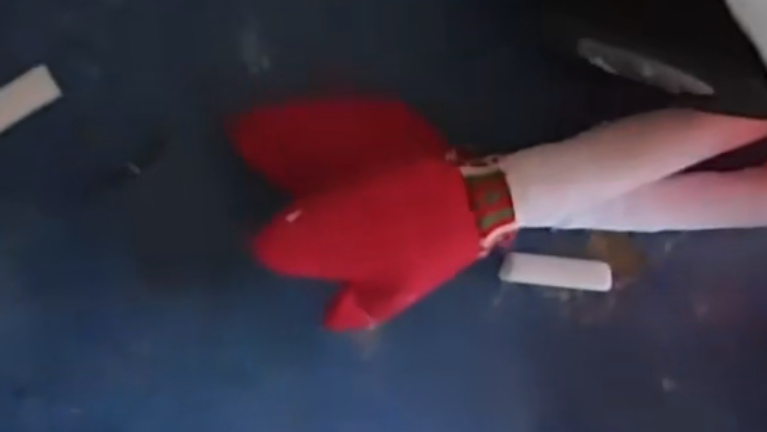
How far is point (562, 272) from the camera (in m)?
0.436
